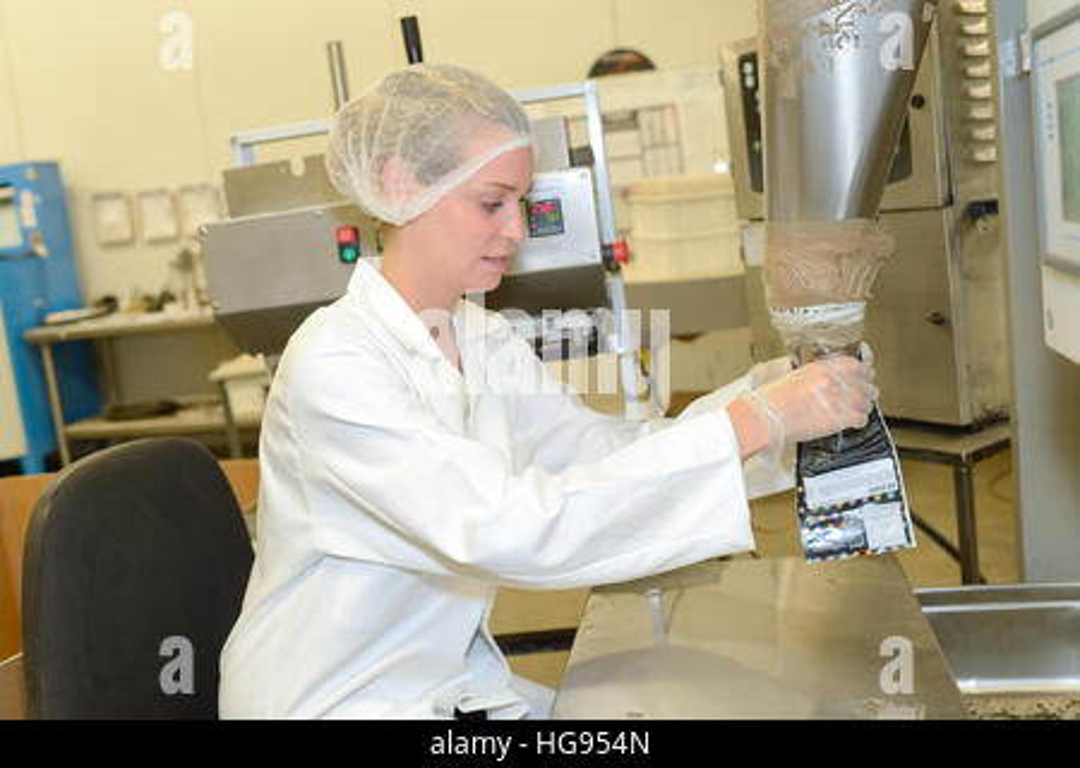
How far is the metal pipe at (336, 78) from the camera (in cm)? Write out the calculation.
Endpoints: (332, 40), (342, 106)
Actual span ≈ 13.7 cm
Span in pixels = √((342 - 332)² + (106 - 40)²) = 67 px
Focal length ≈ 1090 px
Depth = focal length · actual span / span in pixels = 1090 · 13.7 / 67 = 222.9 cm
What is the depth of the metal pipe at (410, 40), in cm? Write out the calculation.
Endpoints: (408, 15), (415, 64)
Actual span ≈ 9.2 cm
Span in pixels = √((415 - 408)² + (64 - 15)²) = 49 px
Depth = focal length · actual span / span in pixels = 1090 · 9.2 / 49 = 204.7 cm
